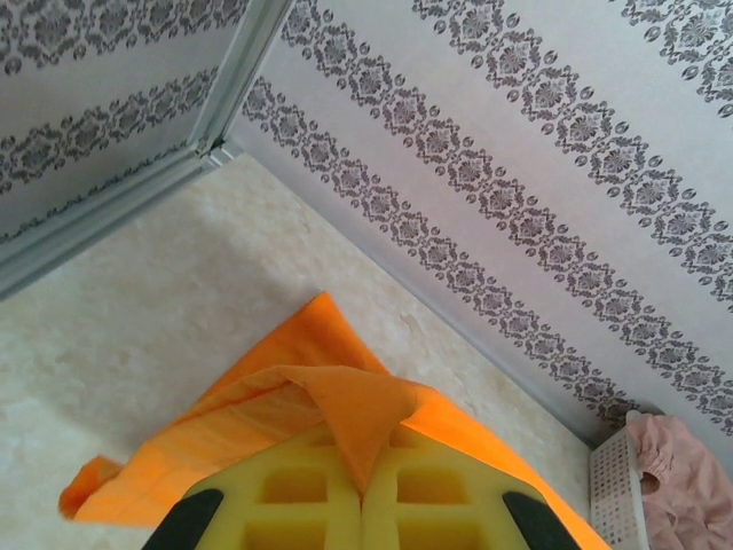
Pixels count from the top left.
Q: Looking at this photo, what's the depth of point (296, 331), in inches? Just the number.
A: 22.0
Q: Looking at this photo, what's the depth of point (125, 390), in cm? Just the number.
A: 41.3
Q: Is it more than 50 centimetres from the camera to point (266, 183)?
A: yes
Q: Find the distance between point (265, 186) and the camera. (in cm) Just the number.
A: 67.7
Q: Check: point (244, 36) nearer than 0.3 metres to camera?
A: no
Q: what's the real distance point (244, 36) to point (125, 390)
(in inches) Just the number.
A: 18.0
